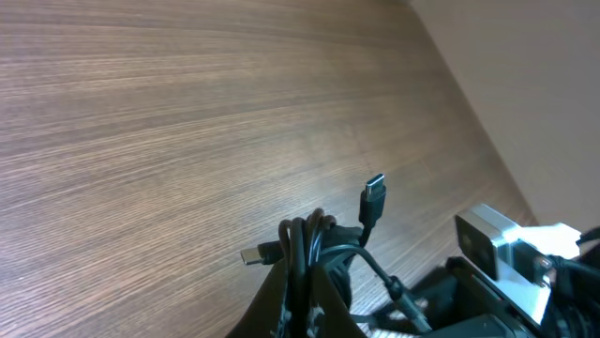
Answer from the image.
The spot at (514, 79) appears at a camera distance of 719 millimetres.
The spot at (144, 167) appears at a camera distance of 310 millimetres.
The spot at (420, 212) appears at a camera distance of 517 millimetres.
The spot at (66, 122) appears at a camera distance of 287 millimetres.
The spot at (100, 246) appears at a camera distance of 266 millimetres.
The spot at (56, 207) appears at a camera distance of 260 millimetres.
